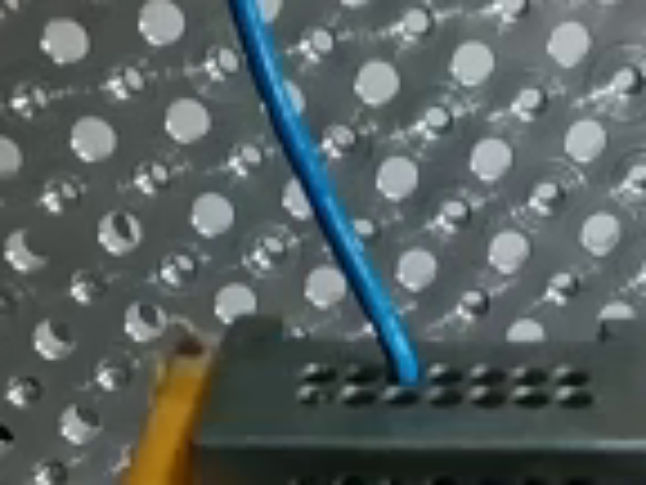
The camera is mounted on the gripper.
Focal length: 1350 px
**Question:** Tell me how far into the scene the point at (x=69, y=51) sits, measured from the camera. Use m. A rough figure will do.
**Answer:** Approximately 0.30 metres

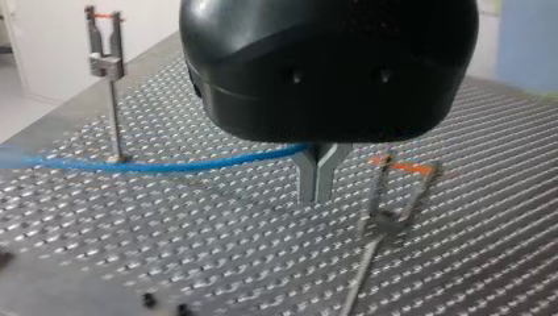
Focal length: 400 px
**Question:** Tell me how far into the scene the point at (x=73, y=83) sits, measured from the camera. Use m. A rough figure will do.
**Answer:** Approximately 1.66 metres

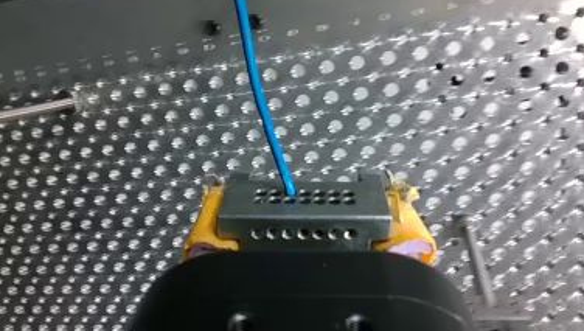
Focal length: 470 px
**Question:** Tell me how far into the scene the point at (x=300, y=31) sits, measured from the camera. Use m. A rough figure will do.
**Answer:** Approximately 0.31 metres

